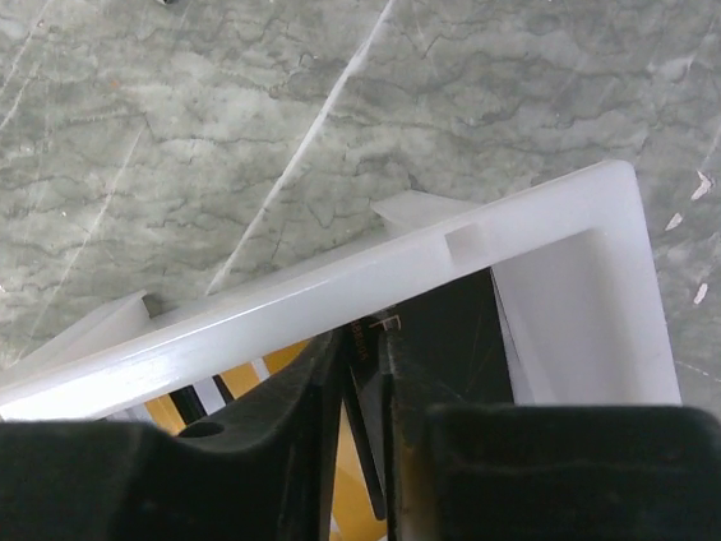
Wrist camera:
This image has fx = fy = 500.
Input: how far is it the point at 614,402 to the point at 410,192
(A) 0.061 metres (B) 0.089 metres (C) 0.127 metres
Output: (B)
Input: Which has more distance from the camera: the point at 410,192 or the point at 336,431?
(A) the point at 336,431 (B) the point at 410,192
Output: (B)
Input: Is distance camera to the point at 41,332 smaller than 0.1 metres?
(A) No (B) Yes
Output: (A)
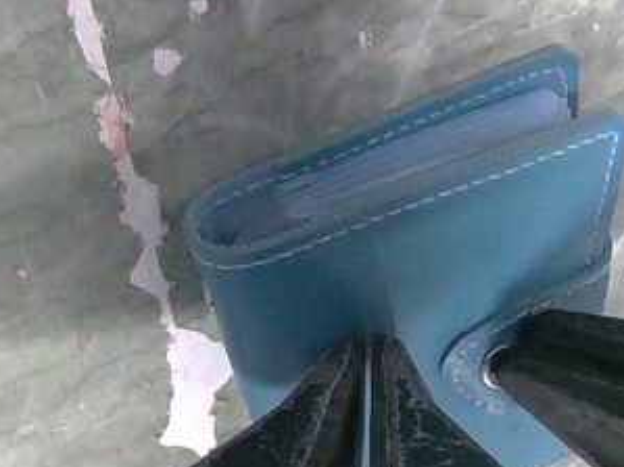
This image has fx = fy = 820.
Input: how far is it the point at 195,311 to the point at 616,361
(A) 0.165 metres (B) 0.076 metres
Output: (B)
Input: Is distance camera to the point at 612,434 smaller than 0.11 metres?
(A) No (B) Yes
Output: (A)
